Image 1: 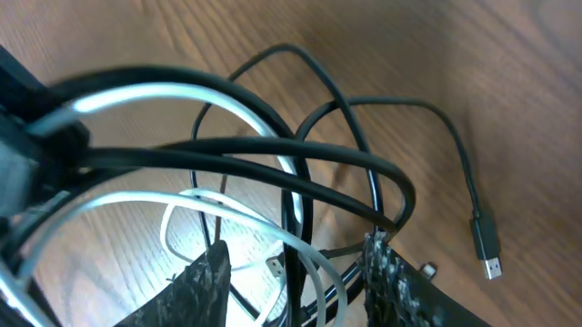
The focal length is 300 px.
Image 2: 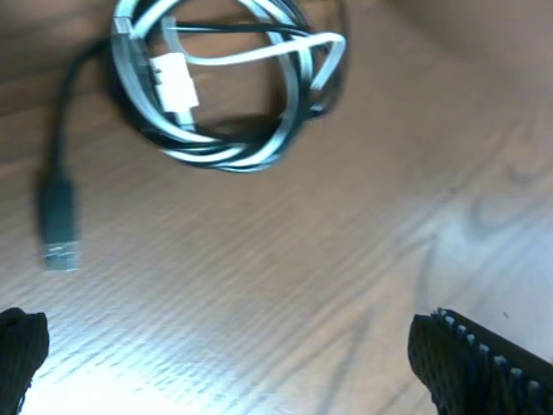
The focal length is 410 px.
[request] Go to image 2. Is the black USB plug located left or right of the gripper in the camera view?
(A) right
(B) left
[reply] (B)
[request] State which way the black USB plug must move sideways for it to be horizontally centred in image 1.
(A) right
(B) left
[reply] (B)
